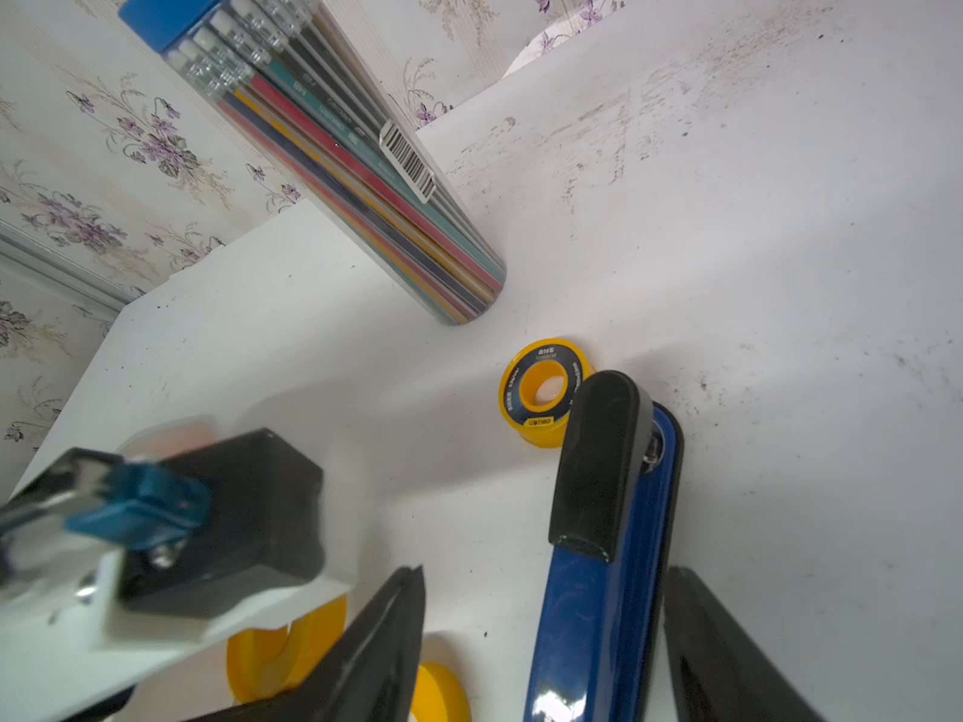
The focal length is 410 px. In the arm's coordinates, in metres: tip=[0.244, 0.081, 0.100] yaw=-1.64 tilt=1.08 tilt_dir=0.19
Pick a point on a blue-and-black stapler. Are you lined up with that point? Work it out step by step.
Blue-and-black stapler: at (610, 564)
Where the gripper would land if it went straight down: (601, 602)
Offset right in the picture ≈ 0.005 m
Offset up in the picture ≈ 0.010 m
Picture right, in the arm's axes = (cos(yaw), sin(yaw)) = (cos(-1.64), sin(-1.64)) = (-0.069, -0.998)
Picture up, in the arm's axes = (-sin(yaw), cos(yaw)) = (0.998, -0.069)
Move = offset right * picture right + offset up * picture up = 0.005 * (-0.069, -0.998) + 0.010 * (0.998, -0.069) = (0.010, -0.006) m
Target = tip + move = (0.244, 0.081) + (0.010, -0.006) = (0.254, 0.075) m
Distance to move = sqrt(0.010^2 + (-0.006)^2) = 0.012 m
Lined up (within 0.02 m)? 0.012 < 0.02, so yes
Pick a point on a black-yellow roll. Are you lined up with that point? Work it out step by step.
Black-yellow roll: at (541, 389)
Where the gripper would land if it went straight down: (601, 602)
Offset right in the picture ≈ -0.038 m
Offset up in the picture ≈ 0.100 m
Picture right, in the arm's axes = (cos(yaw), sin(yaw)) = (cos(-1.64), sin(-1.64)) = (-0.069, -0.998)
Picture up, in the arm's axes = (-sin(yaw), cos(yaw)) = (0.998, -0.069)
Move = offset right * picture right + offset up * picture up = -0.038 * (-0.069, -0.998) + 0.100 * (0.998, -0.069) = (0.102, 0.031) m
Target = tip + move = (0.244, 0.081) + (0.102, 0.031) = (0.346, 0.112) m
Distance to move = sqrt(0.102^2 + 0.031^2) = 0.107 m
Lined up (within 0.02 m)? 0.107 >= 0.02, so no
